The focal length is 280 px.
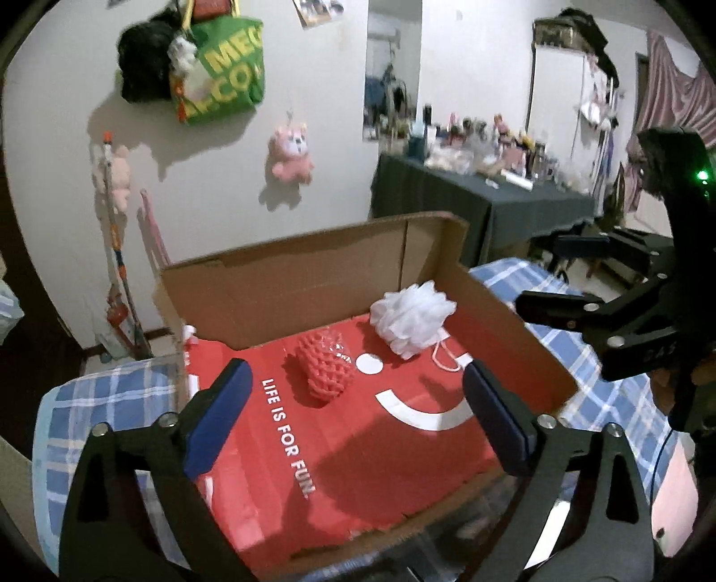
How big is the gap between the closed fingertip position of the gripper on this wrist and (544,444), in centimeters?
9.3

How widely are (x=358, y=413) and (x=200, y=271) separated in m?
0.215

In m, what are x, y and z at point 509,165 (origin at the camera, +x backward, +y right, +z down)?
(-1.213, 0.820, -0.641)

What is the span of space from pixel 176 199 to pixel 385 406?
1.095 metres

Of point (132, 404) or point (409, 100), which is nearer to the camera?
point (132, 404)

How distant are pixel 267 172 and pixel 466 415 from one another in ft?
3.609

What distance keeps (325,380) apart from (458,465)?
0.158 m

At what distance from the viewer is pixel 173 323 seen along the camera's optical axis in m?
0.232

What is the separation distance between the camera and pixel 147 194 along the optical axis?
80.4 centimetres

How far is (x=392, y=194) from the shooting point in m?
1.198

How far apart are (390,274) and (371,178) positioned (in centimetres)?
103.9

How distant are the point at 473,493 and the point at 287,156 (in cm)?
109.0

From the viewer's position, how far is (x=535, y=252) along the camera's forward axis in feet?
5.128

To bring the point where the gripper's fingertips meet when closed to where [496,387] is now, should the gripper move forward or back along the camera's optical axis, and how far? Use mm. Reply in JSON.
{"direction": "back", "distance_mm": 44}

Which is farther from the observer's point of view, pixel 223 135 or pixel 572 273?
pixel 572 273

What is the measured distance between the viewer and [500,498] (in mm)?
181

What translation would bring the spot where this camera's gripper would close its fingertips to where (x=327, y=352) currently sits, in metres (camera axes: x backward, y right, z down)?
(-0.133, -0.027, 0.030)

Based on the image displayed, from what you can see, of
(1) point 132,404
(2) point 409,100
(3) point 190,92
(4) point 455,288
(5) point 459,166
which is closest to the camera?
(1) point 132,404

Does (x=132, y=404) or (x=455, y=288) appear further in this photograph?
(x=455, y=288)

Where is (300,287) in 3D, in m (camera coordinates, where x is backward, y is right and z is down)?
(-0.309, -0.063, 0.002)

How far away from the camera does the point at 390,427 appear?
0.251 meters

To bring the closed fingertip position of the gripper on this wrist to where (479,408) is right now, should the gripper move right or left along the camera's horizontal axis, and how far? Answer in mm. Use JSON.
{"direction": "right", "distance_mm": 49}

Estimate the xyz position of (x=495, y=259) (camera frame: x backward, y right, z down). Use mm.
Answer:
(-913, 509, -94)

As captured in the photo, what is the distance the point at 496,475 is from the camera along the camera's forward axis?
6.78 inches

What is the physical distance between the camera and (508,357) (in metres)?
0.295

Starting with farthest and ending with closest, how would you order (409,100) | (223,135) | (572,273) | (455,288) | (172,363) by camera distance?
(572,273) → (409,100) → (223,135) → (455,288) → (172,363)

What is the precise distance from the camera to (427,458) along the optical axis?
0.729 feet
